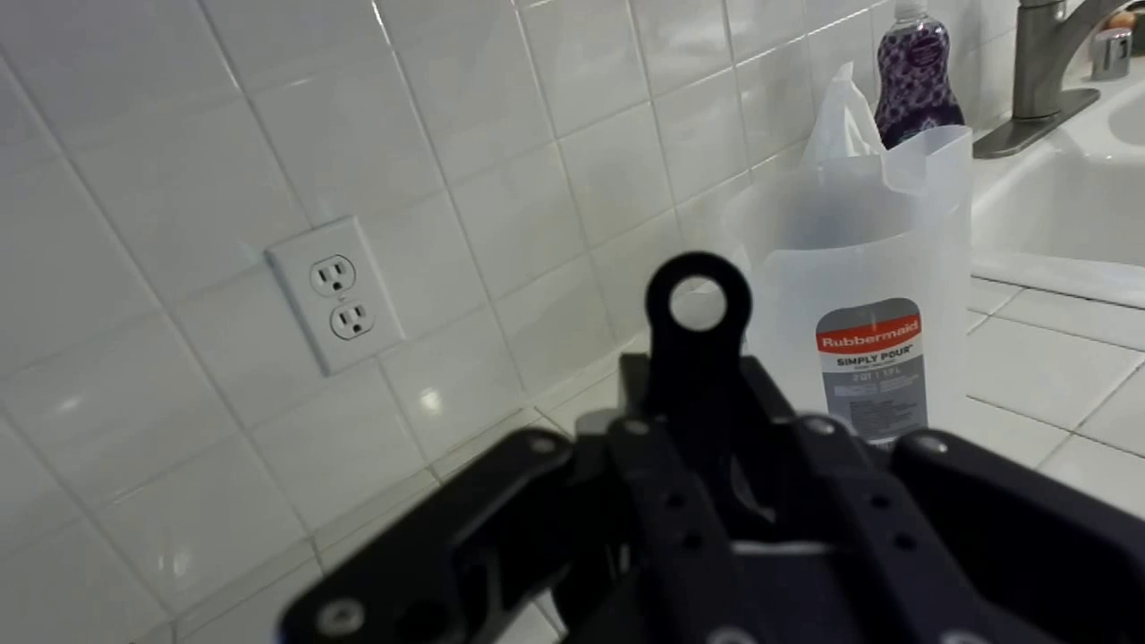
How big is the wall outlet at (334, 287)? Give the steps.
Real size ≈ 11.1 cm
Opposite edges: (309, 232), (366, 357)
Size in the image = √((366 - 309)² + (357 - 232)²) = 137 px
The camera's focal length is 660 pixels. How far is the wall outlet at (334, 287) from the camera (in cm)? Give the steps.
Distance = focal length × real size / size in the image = 660 × 11.1 / 137 = 53.5 cm
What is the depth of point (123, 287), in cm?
43.7
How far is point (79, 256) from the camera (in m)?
0.419
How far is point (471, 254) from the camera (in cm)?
57.1
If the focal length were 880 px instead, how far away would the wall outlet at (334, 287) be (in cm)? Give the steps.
Distance = focal length × real size / size in the image = 880 × 11.1 / 137 = 71.3 cm
